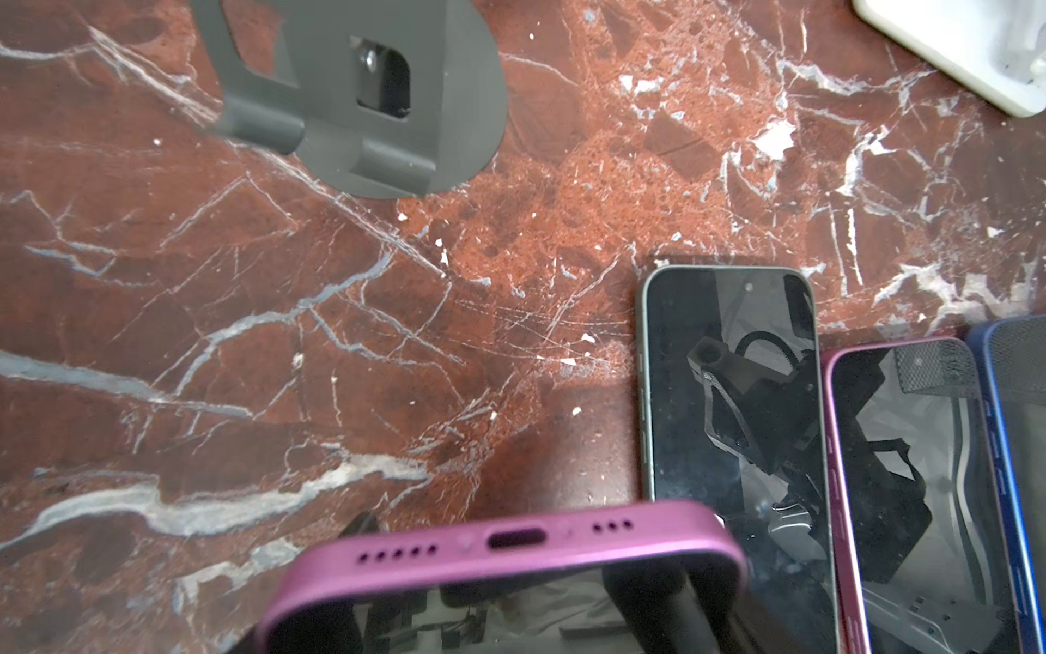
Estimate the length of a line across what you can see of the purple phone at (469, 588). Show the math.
True span ~ 6.7 cm
Endpoints: (272, 601), (746, 571)
Apparent span = sqrt((746 - 272)**2 + (601 - 571)**2) = 475 px
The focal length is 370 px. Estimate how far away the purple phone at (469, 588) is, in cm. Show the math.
Distance = focal length * true span / apparent span = 370 * 6.7 / 475 = 5.2 cm
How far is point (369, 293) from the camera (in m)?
0.129
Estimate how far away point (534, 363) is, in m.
0.135
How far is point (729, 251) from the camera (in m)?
0.152
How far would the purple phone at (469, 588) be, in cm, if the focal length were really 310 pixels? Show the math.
Distance = focal length * true span / apparent span = 310 * 6.7 / 475 = 4.4 cm
